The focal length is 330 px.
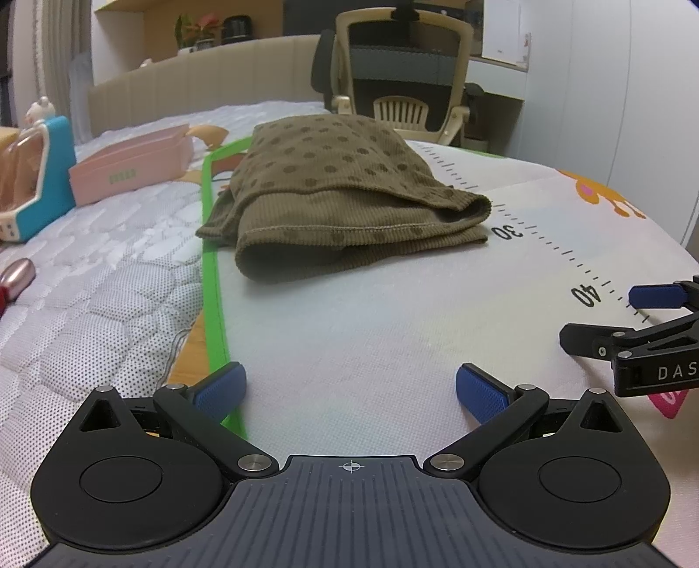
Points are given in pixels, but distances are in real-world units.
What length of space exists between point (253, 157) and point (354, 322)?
0.211 meters

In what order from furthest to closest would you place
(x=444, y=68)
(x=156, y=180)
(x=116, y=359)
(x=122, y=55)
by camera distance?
(x=122, y=55) > (x=444, y=68) > (x=156, y=180) > (x=116, y=359)

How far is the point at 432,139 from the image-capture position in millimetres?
1043

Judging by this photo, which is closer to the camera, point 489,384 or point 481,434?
point 481,434

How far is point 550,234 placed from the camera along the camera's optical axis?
0.926 feet

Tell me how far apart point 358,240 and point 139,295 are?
0.168 metres

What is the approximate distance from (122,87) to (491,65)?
6.207 feet

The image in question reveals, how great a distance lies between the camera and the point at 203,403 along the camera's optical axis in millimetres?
98

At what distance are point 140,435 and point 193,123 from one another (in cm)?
118.9

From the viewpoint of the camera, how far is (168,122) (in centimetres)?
110.0

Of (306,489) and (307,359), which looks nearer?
(306,489)

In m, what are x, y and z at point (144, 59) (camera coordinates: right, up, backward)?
(-1.399, 1.547, -1.441)

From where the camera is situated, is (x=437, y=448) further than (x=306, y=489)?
Yes

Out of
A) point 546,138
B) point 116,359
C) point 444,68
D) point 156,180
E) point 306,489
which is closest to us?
point 306,489

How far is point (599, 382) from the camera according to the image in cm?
14.6

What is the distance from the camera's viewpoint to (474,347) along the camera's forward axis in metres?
0.171

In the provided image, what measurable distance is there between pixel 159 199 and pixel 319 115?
0.227 meters

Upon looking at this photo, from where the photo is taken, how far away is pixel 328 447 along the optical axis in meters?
0.126

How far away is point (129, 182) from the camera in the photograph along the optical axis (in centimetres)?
39.2

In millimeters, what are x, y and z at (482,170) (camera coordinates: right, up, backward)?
(173, 157, -386)

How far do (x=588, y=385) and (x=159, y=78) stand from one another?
6.145 ft

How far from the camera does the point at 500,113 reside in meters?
1.533

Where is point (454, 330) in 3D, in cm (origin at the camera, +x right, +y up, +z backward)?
(5.9, -2.4, -18.3)
